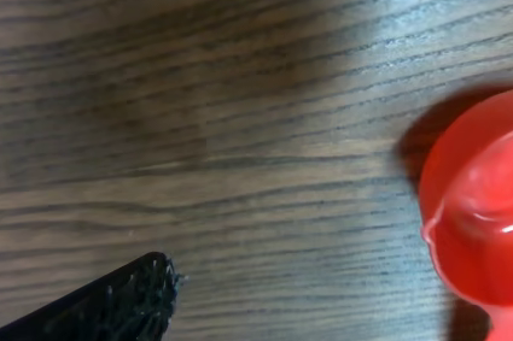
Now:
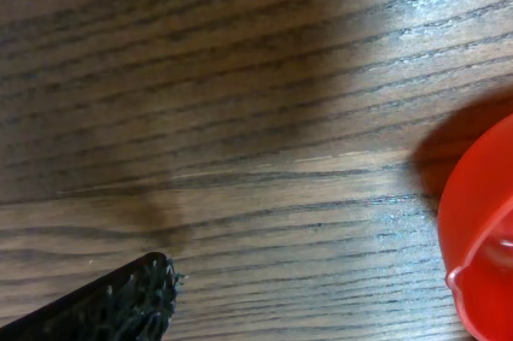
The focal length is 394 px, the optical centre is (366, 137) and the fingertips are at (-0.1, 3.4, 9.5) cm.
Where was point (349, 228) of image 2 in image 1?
[347, 206]
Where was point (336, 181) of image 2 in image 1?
[336, 164]
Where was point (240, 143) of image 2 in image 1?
[257, 132]
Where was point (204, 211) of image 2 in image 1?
[226, 189]
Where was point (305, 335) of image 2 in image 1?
[309, 303]
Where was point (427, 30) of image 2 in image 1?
[408, 40]
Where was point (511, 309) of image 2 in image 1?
[482, 271]
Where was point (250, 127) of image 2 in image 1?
[265, 118]
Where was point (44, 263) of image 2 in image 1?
[92, 233]
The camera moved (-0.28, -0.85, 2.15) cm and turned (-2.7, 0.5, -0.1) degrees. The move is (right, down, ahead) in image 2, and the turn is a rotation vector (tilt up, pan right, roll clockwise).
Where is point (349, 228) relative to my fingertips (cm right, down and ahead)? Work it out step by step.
Same point in image 1: (347, 206)
Lens distortion: small
Corrected for the turn = (347, 206) rotated by (2.7, -0.5, 0.1) degrees = (344, 187)
Shift in y = 187 - 228 = -41 px
Pixels from centre = 187 - 137 = 50 px
Depth = (focal length · move down - pixels from centre · move ahead) / shift = (394 · (-0.85) - 50 · 2.15) / (-41) = (-334.9 - 107.5) / (-41) = -442.4 / (-41) = 10.8 cm
Right of the camera = (x - centre x) · depth / focal length = (349 - 366) · 10.8 / 394 = -0.5 cm
Down from the camera = (y - centre y) · depth / focal length = (228 - 137) · 10.8 / 394 = 2.5 cm
Offset = (right, down, depth) - fingertips = (-0.5, 2.5, 10.8) - (-0.1, 3.4, 9.5) = (-0.4, -0.9, 1.3) cm
Between the fingers? no
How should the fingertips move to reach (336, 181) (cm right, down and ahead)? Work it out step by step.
Same point in image 1: (336, 164)
Lens distortion: small
Corrected for the turn = (336, 164) rotated by (2.7, -0.5, 0.1) degrees = (333, 145)
Shift in y = 145 - 181 = -36 px
Pixels from centre = 145 - 137 = 8 px
Depth = (focal length · move down - pixels from centre · move ahead) / shift = (394 · (-0.85) - 8 · 2.15) / (-36) = (-334.9 - 17.2) / (-36) = -352.1 / (-36) = 9.8 cm
Right of the camera = (x - centre x) · depth / focal length = (336 - 366) · 9.8 / 394 = -0.7 cm
Down from the camera = (y - centre y) · depth / focal length = (181 - 137) · 9.8 / 394 = 1.1 cm
Offset = (right, down, depth) - fingertips = (-0.7, 1.1, 9.8) - (-0.1, 3.4, 9.5) = (-0.6, -2.3, 0.3) cm
Between the fingers? no
